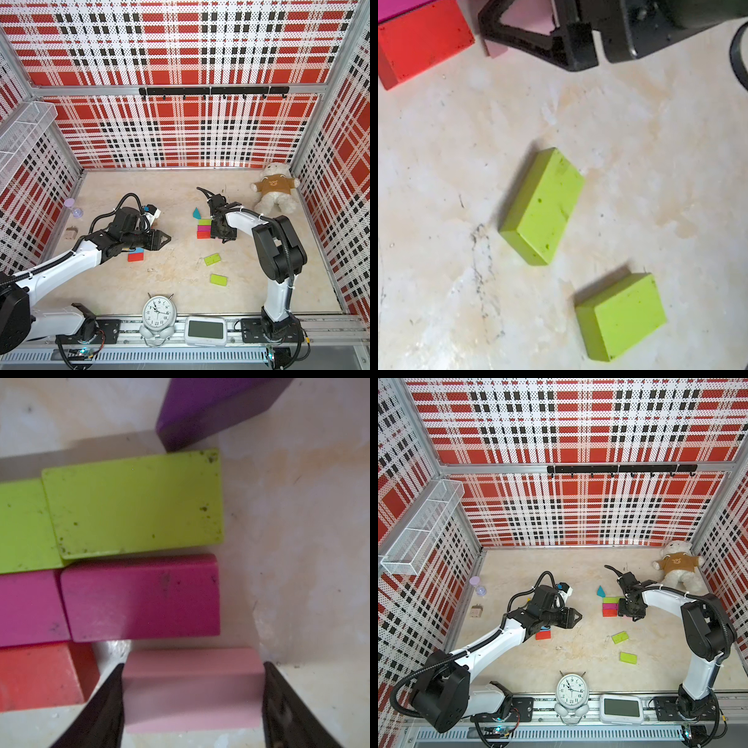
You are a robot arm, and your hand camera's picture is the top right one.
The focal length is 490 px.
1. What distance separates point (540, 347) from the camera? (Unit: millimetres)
Point (540, 347) sits 297 millimetres from the camera.
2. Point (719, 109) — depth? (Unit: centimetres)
The z-distance from the camera to point (719, 109) is 48.6 centimetres.
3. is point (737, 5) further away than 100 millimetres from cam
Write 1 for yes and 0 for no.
1
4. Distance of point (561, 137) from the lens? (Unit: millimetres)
Point (561, 137) has a depth from the camera of 337 millimetres.
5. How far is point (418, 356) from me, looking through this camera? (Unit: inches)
Looking through the camera, point (418, 356) is about 9.4 inches away.
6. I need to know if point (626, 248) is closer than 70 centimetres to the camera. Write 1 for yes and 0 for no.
1
